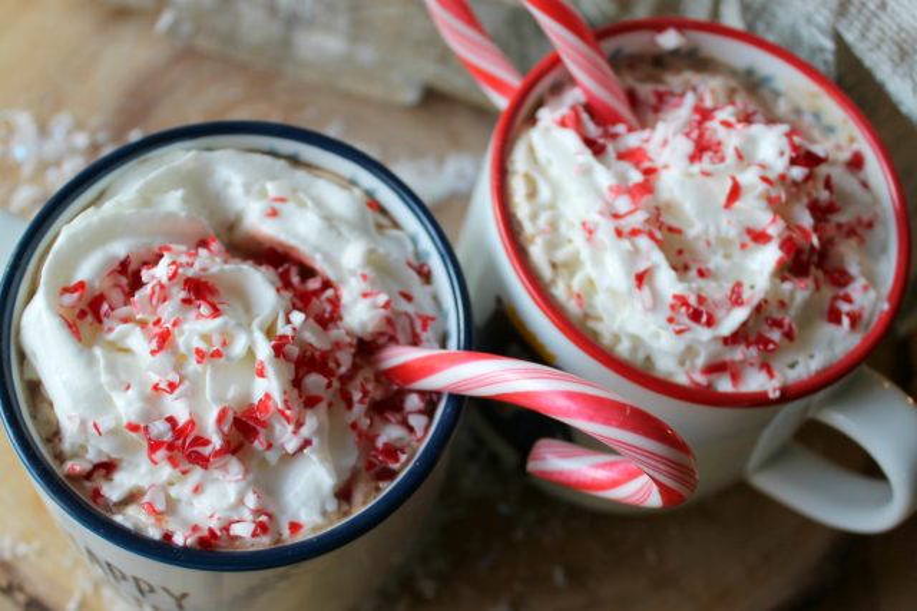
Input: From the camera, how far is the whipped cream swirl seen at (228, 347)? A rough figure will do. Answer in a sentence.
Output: It's roughly 12in from the lens.
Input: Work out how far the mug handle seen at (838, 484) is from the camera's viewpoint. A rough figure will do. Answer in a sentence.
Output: I'd say 14in.
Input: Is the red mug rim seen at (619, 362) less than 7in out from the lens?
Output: No.
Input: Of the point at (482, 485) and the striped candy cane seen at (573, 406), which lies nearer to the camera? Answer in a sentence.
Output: The closer one is the striped candy cane seen at (573, 406).
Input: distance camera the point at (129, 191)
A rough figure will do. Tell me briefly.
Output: About 12in.
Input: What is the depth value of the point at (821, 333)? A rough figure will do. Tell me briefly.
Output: About 13in from the camera.
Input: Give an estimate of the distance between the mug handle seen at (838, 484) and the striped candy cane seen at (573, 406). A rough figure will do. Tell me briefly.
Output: Somewhere around 3in.
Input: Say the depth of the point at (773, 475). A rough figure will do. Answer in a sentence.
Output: It's 14in away.
